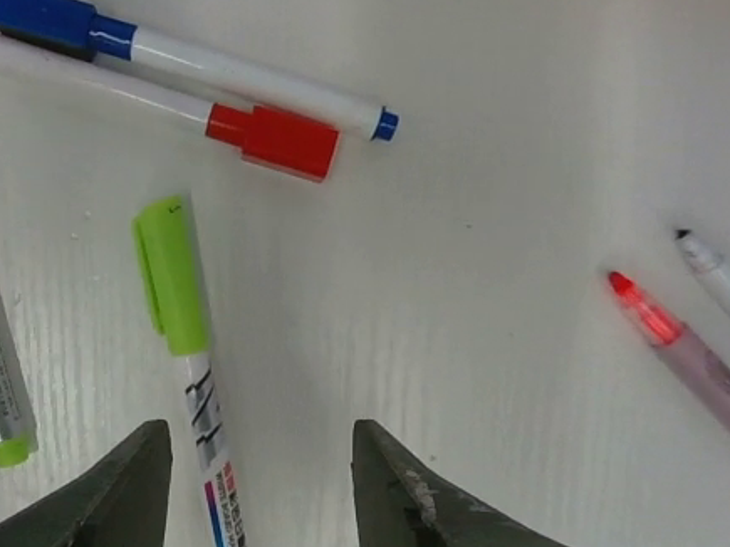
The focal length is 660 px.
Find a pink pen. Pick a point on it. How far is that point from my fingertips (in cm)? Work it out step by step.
Where the fingertips would meet: pixel (258, 437), depth ≈ 14.9 cm
Pink pen: pixel (682, 349), depth ≈ 18.5 cm
Ahead = object depth - fingertip depth = 18.5 - 14.9 = 3.6 cm
Right of the fingertips ≈ 12.0 cm
Down from the fingertips ≈ -2.0 cm
Distance = √(ahead² + right² + down²) = √(3.6² + 12.0² + (-2.0)²) = 12.7 cm
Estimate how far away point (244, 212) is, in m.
0.180
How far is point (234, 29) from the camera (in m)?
0.174
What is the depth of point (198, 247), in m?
0.181
